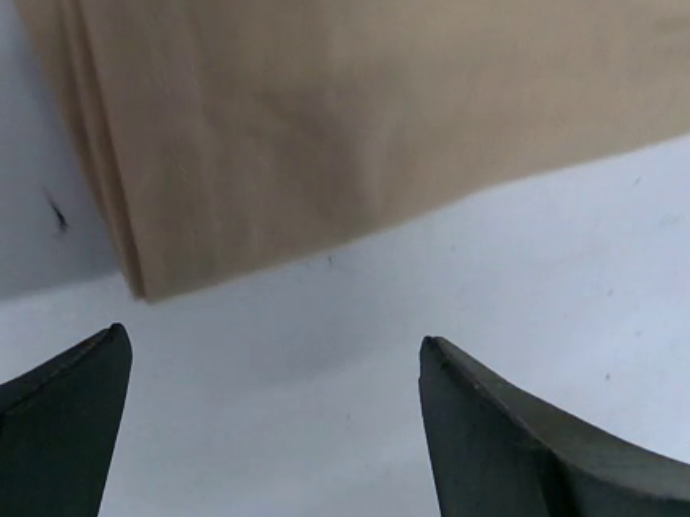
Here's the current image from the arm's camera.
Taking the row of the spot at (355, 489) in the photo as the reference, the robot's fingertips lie above it.
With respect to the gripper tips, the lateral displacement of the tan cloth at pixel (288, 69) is 3 millimetres to the right.
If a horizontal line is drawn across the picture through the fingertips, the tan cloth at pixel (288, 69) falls above it.
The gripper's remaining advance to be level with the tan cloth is 59 millimetres.
